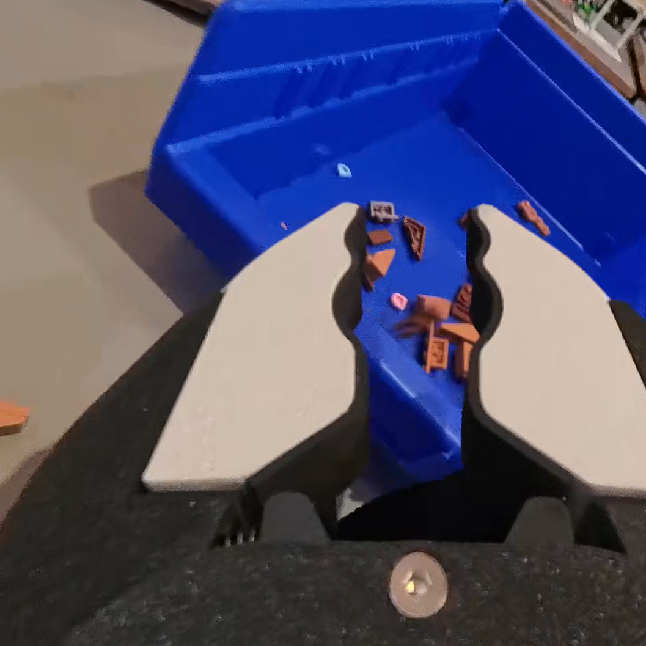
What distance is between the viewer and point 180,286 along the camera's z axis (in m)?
0.209

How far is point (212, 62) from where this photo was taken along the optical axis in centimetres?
15.2

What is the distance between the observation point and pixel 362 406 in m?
0.076

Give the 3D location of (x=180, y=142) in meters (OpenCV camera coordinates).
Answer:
(-0.047, -0.063, 0.172)

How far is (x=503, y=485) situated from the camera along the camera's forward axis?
0.073 metres

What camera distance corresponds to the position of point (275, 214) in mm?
246

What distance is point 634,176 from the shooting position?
12.42 inches

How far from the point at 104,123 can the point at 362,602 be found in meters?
0.234

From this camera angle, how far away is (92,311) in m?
0.191

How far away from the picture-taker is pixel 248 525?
0.073m

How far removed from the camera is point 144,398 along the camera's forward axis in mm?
82

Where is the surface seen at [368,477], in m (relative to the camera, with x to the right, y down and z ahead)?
(0.020, 0.057, 0.201)

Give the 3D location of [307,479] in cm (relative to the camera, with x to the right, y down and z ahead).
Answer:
(-0.1, 2.1, 7.5)
